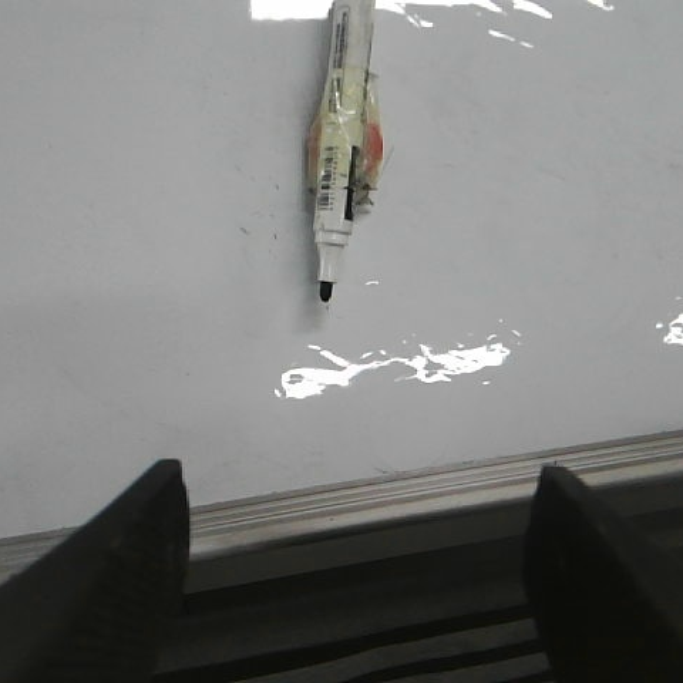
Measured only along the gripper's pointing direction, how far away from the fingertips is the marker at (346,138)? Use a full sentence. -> The marker at (346,138) lies ahead of the gripper tips, along the gripper axis, by 0.167 metres.
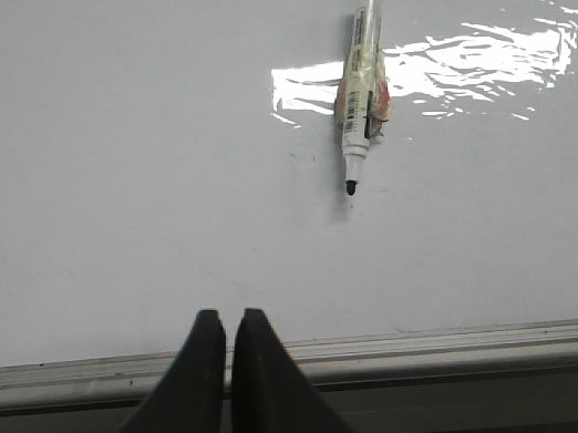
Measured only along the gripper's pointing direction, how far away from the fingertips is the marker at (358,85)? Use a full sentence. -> The marker at (358,85) lies ahead of the gripper tips, along the gripper axis, by 0.204 metres.
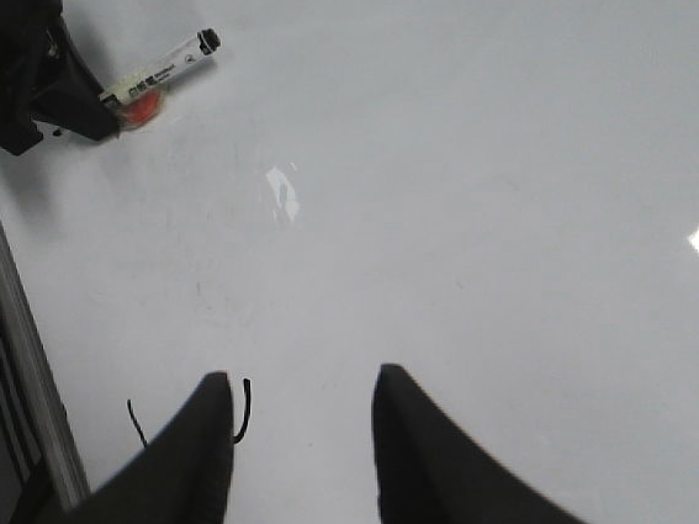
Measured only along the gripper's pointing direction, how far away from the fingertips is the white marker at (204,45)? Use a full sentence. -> The white marker at (204,45) lies ahead of the gripper tips, along the gripper axis, by 0.325 metres.
